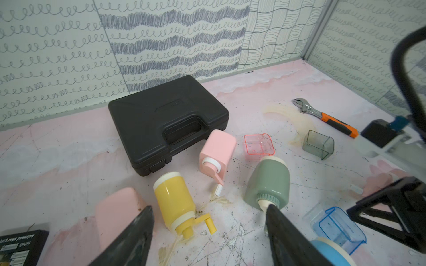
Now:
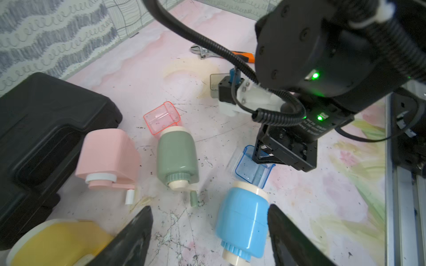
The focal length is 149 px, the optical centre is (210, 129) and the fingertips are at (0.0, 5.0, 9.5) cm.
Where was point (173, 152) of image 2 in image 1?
[273, 177]
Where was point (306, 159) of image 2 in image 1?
out of view
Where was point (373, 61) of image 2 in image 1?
out of view
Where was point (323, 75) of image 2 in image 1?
out of view
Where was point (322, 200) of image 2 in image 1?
out of view
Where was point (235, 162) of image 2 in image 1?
[312, 217]
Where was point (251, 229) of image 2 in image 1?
out of view
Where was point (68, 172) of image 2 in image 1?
[184, 147]
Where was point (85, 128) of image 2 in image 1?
[209, 124]
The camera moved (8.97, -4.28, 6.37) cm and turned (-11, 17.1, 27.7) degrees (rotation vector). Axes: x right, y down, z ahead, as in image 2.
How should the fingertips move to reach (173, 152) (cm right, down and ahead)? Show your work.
In image 1: (273, 177)
Lens distortion: small
Without the rotation = (273, 177) rotated by (11, -17.1, -27.7) degrees = (232, 124)
Parallax in x = 232 - 173 = 59 px
Pixels from centre = 232 - 210 = 22 px
Depth = (focal length · move right - pixels from centre · move ahead) / parallax = (149 · 8.97 - 22 · 6.37) / 59 = (1336.53 - 140.14) / 59 = 1196.39 / 59 = 20.3 cm
Right of the camera = (x - centre x) · depth / focal length = (173 - 210) · 20.3 / 149 = -5.0 cm
Down from the camera = (y - centre y) · depth / focal length = (152 - 129) · 20.3 / 149 = 3.1 cm
From the fingertips = (right, down, depth) - fingertips = (-5.0, 3.1, 20.3) - (0.0, 5.0, 9.5) = (-5.0, -1.9, 10.8) cm
Between the fingers? no
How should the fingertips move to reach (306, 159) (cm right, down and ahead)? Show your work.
In image 1: out of view, so can't triangulate
Depth by eye ≈ 17.1 cm
Right of the camera ≈ 11.1 cm
Down from the camera ≈ 3.2 cm
From the fingertips = (right, down, depth) - fingertips = (11.1, 3.2, 17.1) - (0.0, 5.0, 9.5) = (11.1, -1.8, 7.6) cm
Between the fingers? no
